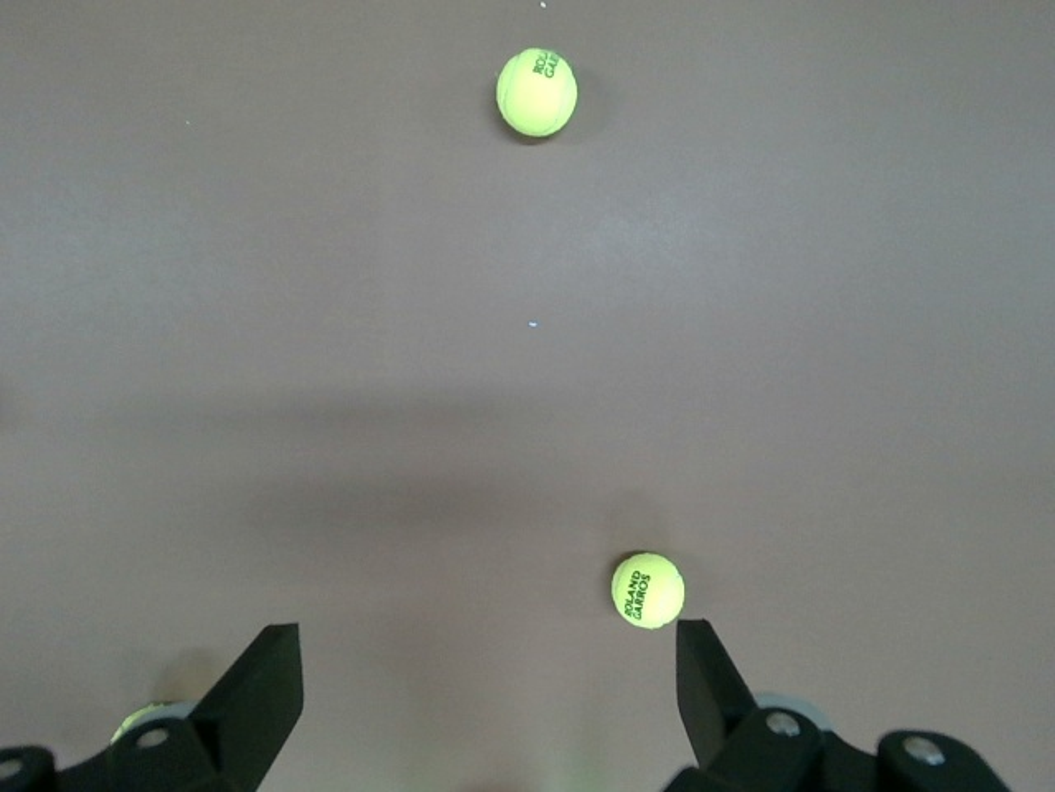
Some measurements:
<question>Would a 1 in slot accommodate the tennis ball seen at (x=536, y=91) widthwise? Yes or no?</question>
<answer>no</answer>
